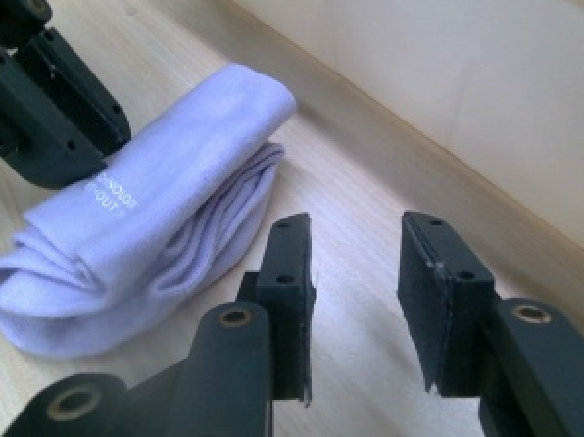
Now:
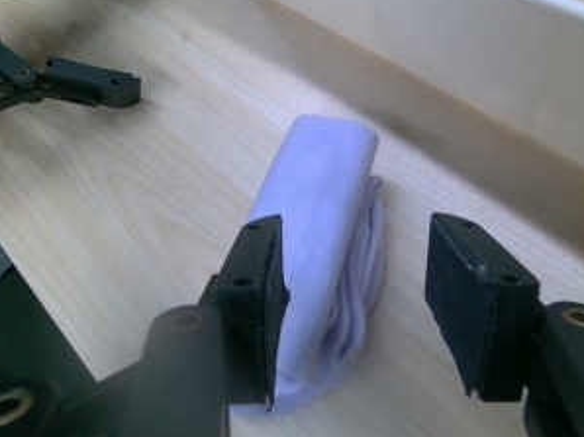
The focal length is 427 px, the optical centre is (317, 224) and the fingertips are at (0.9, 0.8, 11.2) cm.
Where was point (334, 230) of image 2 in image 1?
[215, 157]
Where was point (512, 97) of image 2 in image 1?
[434, 93]
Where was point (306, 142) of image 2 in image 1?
[224, 86]
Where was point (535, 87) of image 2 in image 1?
[461, 72]
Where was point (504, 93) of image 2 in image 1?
[428, 89]
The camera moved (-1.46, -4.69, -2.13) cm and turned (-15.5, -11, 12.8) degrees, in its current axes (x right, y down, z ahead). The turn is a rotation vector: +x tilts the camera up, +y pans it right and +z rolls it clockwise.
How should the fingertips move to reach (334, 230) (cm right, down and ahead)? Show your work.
Same point in image 1: (215, 157)
Lens distortion: small
Without the rotation = (215, 157) rotated by (15.5, 11, -12.8) degrees = (268, 52)
Parallax in y = 52 - 230 = -178 px
Pixels from centre = 52 - 224 = -172 px
Depth = (focal length * move down - pixels from centre * move ahead) / parallax = (427 * (-4.69) - (-172) * (-2.13)) / (-178) = (-2002.63 - 366.36) / (-178) = -2368.99 / (-178) = 13.3 cm
Right of the camera = (x - centre x) * depth / focal length = (334 - 317) * 13.3 / 427 = 0.5 cm
Down from the camera = (y - centre y) * depth / focal length = (230 - 224) * 13.3 / 427 = 0.2 cm
From the fingertips = (right, down, depth) - fingertips = (0.5, 0.2, 13.3) - (0.9, 0.8, 11.2) = (-0.4, -0.6, 2.1) cm
Between the fingers? no
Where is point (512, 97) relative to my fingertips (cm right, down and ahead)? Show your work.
Same point in image 1: (434, 93)
Lens distortion: small
Without the rotation = (434, 93) rotated by (15.5, 11, -12.8) degrees = (498, -105)
Parallax in y = -105 - 97 = -202 px
Pixels from centre = -105 - 224 = -329 px
Depth = (focal length * move down - pixels from centre * move ahead) / parallax = (427 * (-4.69) - (-329) * (-2.13)) / (-202) = (-2002.63 - 700.77) / (-202) = -2703.4 / (-202) = 13.4 cm
Right of the camera = (x - centre x) * depth / focal length = (512 - 317) * 13.4 / 427 = 6.1 cm
Down from the camera = (y - centre y) * depth / focal length = (97 - 224) * 13.4 / 427 = -4.0 cm
From the fingertips = (right, down, depth) - fingertips = (6.1, -4.0, 13.4) - (0.9, 0.8, 11.2) = (5.2, -4.8, 2.2) cm
Between the fingers? no
